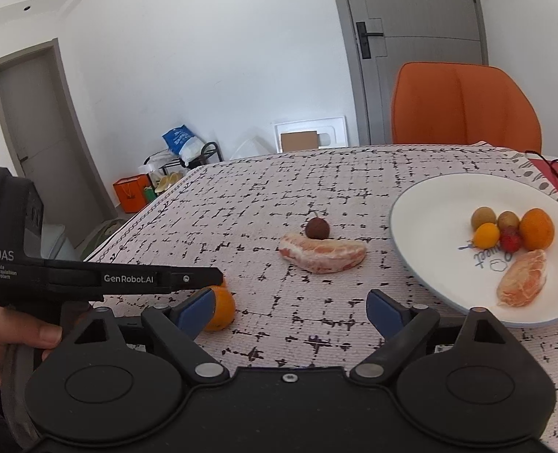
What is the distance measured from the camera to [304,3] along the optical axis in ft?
3.99

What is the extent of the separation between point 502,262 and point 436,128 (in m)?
0.55

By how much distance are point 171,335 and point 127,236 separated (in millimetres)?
386

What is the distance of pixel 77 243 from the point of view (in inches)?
83.71

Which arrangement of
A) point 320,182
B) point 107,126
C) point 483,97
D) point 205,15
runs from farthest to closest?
1. point 107,126
2. point 205,15
3. point 483,97
4. point 320,182

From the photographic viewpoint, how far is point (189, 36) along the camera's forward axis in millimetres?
1494

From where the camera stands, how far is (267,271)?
261mm

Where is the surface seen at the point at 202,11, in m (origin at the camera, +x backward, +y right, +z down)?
(-1.367, -0.534, -1.446)

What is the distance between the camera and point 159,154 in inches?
75.83

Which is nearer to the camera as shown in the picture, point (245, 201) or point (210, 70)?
point (245, 201)

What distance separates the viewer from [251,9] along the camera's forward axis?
1.31 meters

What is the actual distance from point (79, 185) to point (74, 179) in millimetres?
79

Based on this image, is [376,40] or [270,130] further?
[270,130]

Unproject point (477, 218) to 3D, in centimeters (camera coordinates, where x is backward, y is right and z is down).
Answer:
(-21.3, 19.1, -0.8)

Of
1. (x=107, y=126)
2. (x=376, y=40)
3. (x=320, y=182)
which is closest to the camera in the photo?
(x=320, y=182)

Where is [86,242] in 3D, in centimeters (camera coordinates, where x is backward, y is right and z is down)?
(-218.4, -188.0, 15.8)

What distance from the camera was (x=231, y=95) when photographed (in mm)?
1704

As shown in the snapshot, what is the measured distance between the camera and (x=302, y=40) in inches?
53.89

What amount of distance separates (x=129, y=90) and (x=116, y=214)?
4.222ft

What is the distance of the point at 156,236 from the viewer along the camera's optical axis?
36.4cm

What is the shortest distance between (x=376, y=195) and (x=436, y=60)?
1491 millimetres

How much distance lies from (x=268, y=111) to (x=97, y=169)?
1.86 metres

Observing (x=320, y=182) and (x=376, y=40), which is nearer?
(x=320, y=182)
